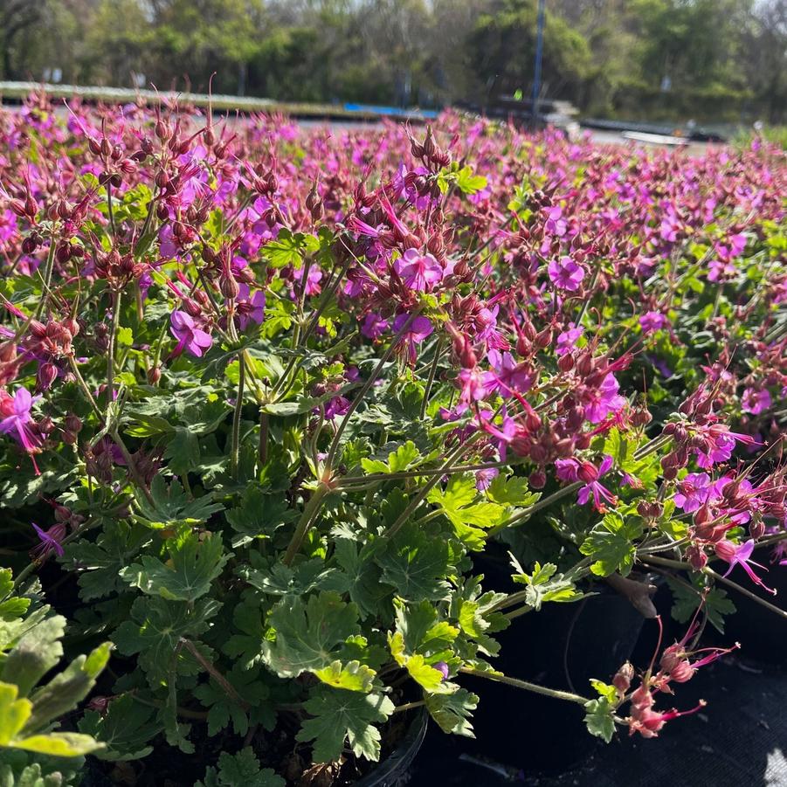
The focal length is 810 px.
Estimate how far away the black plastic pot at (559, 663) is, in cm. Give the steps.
Edges: (501, 552), (501, 764)
Real size ~ 16.9 cm
Size in pixels = 764 - 552 = 212 px
Distance from the camera = focal length * real size / size in pixels = 810 * 16.9 / 212 = 64.6 cm
